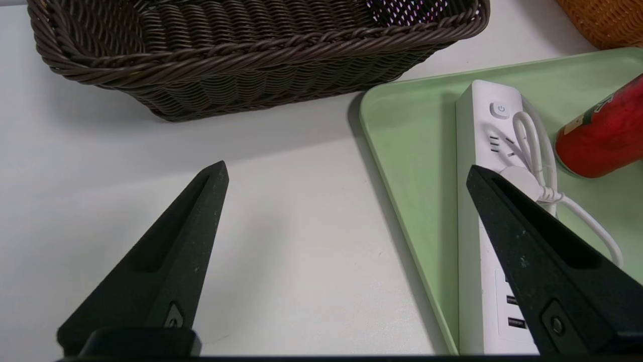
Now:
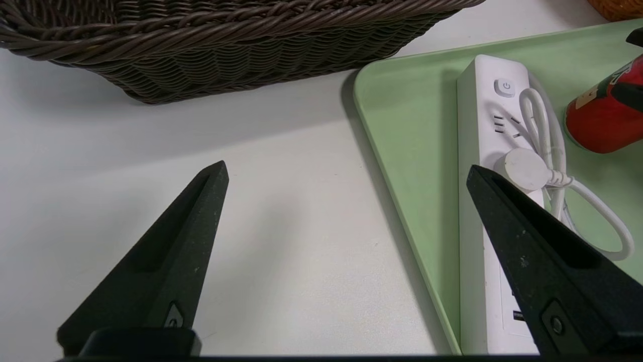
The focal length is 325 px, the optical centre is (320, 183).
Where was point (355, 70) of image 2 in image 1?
[361, 92]
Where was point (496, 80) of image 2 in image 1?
[492, 103]
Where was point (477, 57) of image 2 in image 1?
[474, 82]
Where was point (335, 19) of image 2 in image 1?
[345, 49]
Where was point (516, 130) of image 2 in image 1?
[510, 150]
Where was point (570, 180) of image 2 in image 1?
[561, 196]
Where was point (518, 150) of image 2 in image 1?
[512, 168]
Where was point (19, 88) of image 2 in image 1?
[56, 106]
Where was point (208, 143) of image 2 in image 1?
[225, 158]
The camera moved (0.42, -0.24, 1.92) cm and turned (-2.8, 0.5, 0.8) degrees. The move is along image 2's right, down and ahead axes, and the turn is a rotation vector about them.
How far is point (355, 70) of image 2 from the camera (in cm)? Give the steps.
Same point in image 1: (361, 92)
Lens distortion: small
With the camera's turn undone = (361, 92) rotated by (2.8, -0.5, -0.8) degrees = (357, 74)
Parallax in y = 74 − 70 = 4 px, too small to triangulate
Estimated depth ≈ 29.4 cm
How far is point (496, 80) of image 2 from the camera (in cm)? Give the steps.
Same point in image 1: (492, 103)
Lens distortion: small
With the camera's turn undone = (492, 103) rotated by (2.8, -0.5, -0.8) degrees = (489, 84)
Parallax in x = 489 − 496 = -7 px, too small to triangulate
Estimated depth ≈ 26.5 cm
